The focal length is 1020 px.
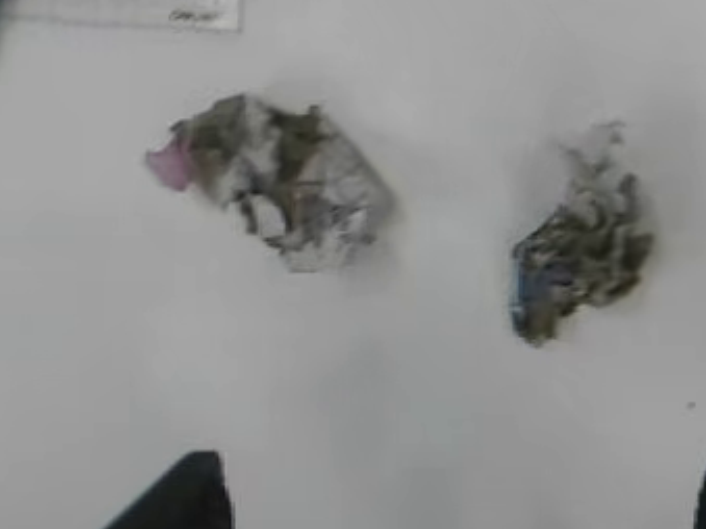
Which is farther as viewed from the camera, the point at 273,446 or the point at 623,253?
the point at 273,446

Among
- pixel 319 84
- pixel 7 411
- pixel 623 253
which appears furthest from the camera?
pixel 7 411

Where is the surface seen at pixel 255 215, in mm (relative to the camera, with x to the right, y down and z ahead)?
(-23, -12, 248)

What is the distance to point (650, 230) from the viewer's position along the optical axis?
242 mm

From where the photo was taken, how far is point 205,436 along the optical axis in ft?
0.883

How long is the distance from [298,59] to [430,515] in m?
0.119

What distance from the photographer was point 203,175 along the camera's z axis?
0.800 feet

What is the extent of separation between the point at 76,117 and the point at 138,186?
2.3 centimetres

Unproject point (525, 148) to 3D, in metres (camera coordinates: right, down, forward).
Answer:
(0.042, -0.028, 0.246)

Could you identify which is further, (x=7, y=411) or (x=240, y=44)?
(x=7, y=411)

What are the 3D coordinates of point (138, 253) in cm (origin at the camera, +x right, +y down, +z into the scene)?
(-5.4, -0.3, 26.8)

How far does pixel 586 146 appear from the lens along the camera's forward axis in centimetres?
24.3

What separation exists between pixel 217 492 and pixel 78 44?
180mm

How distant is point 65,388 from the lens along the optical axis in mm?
275

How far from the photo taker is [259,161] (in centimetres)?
24.2

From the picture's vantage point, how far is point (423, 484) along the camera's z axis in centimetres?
25.9

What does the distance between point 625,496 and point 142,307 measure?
131 mm

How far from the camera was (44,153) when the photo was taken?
0.887 feet

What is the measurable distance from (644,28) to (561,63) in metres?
0.021

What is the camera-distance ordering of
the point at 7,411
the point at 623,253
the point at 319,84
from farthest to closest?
1. the point at 7,411
2. the point at 319,84
3. the point at 623,253

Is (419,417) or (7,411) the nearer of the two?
(419,417)

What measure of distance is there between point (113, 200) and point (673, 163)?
140 mm

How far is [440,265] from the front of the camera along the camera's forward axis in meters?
0.253
